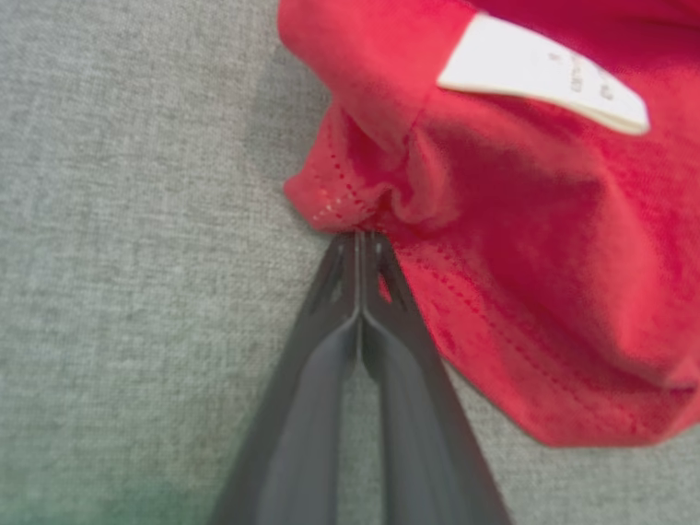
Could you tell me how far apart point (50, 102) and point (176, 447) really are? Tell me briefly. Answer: Measured in 3D, the distance from point (50, 102) to point (176, 447) is 6.9 cm.
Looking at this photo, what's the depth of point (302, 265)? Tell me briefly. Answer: Point (302, 265) has a depth from the camera of 9.2 cm.
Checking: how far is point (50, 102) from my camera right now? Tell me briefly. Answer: Point (50, 102) is at a depth of 8.4 cm.
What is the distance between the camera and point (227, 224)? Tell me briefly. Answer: Seen from the camera, point (227, 224) lies at a depth of 8.9 cm.
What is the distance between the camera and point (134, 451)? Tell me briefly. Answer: The range from the camera to point (134, 451) is 7.6 cm.
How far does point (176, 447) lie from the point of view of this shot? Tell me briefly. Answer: The depth of point (176, 447) is 7.8 cm.
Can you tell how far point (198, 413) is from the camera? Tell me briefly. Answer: The range from the camera to point (198, 413) is 8.0 cm.
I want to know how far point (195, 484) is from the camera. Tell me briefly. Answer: Point (195, 484) appears at a camera distance of 7.8 cm.
